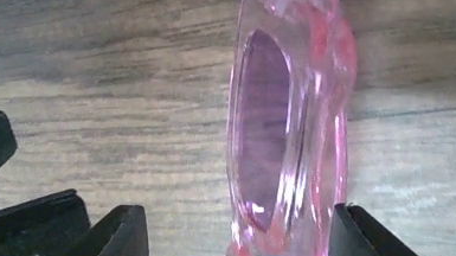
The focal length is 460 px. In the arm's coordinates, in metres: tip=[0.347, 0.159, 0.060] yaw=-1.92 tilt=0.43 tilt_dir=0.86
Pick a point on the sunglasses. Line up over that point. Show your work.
Sunglasses: pixel (287, 138)
Going straight down, the gripper lands at: (293, 150)
Error right in the picture: about -0.002 m
Error up in the picture: about 0.003 m
Picture right, in the arm's axes = (cos(yaw), sin(yaw)) = (cos(-1.92), sin(-1.92)) = (-0.342, -0.940)
Picture up, in the arm's axes = (-sin(yaw), cos(yaw)) = (0.940, -0.342)
Move = error right * picture right + error up * picture up = -0.002 * (-0.342, -0.940) + 0.003 * (0.940, -0.342) = (0.004, 0.001) m
Target = tip + move = (0.347, 0.159) + (0.004, 0.001) = (0.351, 0.160) m
Distance to move = sqrt(0.004^2 + 0.001^2) = 0.004 m
Already lined up (within 0.02 m)? 0.004 < 0.02, so yes
